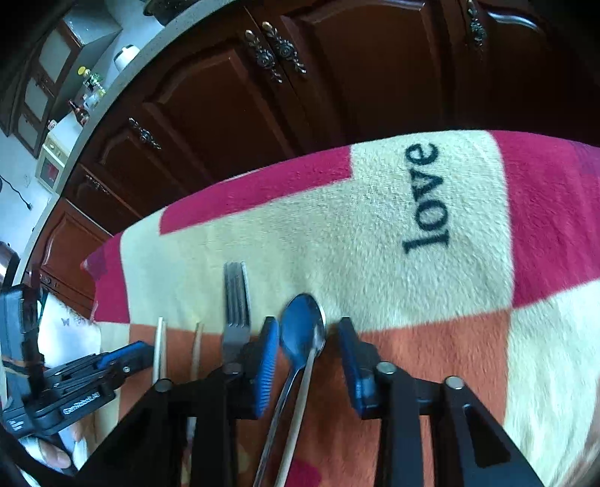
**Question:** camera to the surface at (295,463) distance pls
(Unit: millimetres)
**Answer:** around 97 mm

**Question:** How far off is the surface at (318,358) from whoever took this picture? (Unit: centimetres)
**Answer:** around 12.3 cm

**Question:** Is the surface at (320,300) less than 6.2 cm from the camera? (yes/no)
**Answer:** no

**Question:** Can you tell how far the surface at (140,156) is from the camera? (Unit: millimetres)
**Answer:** around 531 mm

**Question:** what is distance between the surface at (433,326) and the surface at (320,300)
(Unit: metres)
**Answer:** around 0.065 m

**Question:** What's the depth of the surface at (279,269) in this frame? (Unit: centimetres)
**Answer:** around 13.8 cm

